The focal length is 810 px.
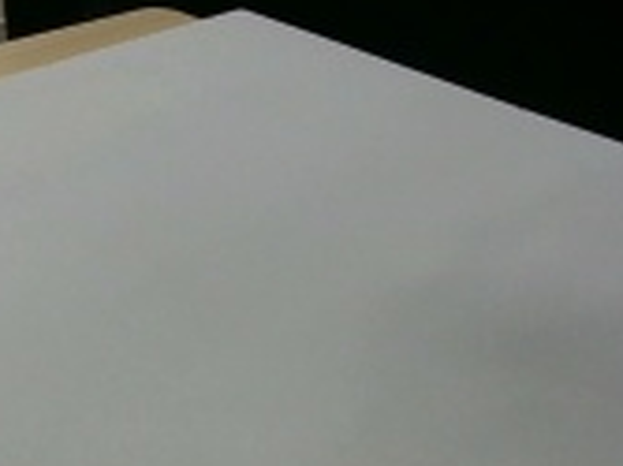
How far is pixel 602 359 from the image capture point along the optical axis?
349 mm

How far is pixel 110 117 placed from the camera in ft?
1.582

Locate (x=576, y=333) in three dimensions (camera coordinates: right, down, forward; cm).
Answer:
(11.3, 4.4, 36.2)

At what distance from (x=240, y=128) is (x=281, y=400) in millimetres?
229

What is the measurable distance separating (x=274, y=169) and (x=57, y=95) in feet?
0.506

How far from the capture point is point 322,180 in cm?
45.0

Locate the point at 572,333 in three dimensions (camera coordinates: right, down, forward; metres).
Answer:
(0.112, 0.044, 0.361)

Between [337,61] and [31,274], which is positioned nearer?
[31,274]

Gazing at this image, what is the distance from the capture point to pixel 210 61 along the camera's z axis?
1.890 ft

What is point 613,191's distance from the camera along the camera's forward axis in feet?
1.573

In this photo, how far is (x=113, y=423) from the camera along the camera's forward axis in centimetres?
28.1

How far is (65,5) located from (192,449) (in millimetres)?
1376

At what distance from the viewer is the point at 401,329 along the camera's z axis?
349 mm

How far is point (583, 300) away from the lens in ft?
1.260

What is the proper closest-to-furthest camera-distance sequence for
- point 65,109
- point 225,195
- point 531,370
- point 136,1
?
1. point 531,370
2. point 225,195
3. point 65,109
4. point 136,1

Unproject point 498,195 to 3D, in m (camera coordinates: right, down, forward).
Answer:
(0.102, -0.020, 0.461)

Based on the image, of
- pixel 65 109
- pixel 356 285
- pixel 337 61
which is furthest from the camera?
pixel 337 61

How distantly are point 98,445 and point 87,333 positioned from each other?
0.195 feet

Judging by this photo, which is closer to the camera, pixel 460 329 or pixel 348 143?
pixel 460 329

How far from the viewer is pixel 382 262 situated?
389 millimetres

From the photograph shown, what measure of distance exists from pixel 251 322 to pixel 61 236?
104 mm

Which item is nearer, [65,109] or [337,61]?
[65,109]

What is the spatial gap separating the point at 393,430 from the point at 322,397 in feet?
0.095
